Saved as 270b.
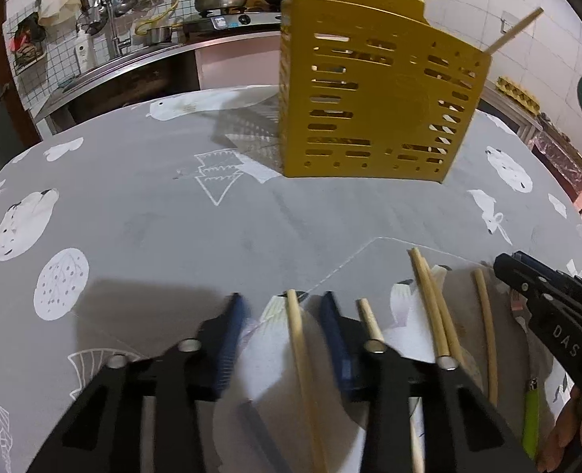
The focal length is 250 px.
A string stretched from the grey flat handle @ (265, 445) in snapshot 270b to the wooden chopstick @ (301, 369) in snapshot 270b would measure 42 mm.
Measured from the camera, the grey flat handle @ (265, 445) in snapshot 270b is 80 mm away.
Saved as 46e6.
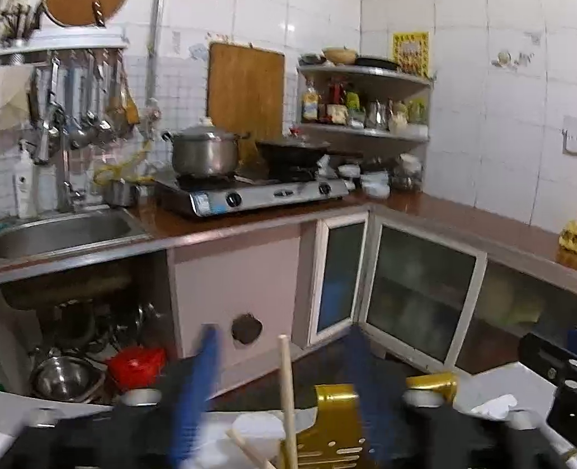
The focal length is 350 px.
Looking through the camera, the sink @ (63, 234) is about 882 mm away.
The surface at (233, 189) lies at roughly 1112 mm from the camera.
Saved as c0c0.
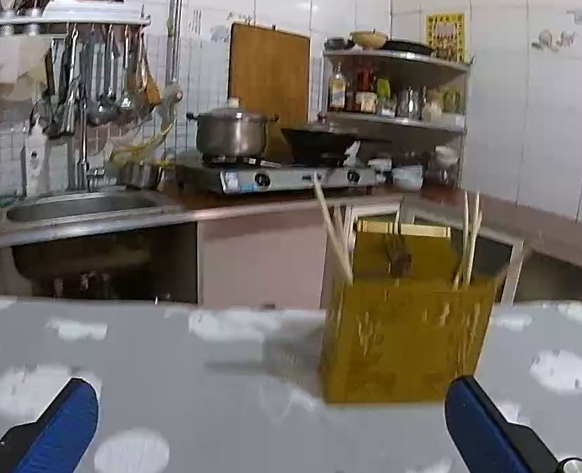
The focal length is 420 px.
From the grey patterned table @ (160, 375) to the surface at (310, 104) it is 1834 mm.
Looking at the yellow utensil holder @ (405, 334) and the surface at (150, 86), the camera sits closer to the yellow utensil holder @ (405, 334).
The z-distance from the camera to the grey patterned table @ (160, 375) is 398 mm.
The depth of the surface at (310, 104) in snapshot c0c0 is 2034 mm.
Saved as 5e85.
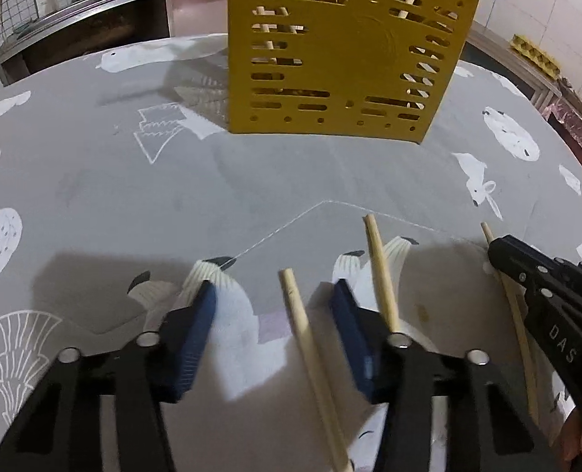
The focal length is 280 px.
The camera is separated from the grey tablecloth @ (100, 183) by 141 mm.
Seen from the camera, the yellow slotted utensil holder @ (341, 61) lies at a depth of 139 mm.
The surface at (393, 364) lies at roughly 73 mm from the camera.
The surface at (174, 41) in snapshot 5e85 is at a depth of 235 mm.
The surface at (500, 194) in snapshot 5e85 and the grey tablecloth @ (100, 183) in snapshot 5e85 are 291 mm apart.
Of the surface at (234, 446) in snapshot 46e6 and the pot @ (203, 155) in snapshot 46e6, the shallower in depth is the surface at (234, 446) in snapshot 46e6.
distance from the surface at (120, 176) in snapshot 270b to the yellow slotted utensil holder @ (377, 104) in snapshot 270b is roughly 210 mm
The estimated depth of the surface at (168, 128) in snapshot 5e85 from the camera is 170 mm.
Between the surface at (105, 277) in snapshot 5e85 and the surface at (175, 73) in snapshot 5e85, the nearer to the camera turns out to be the surface at (105, 277) in snapshot 5e85.
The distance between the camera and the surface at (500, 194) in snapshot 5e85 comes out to 181 mm.
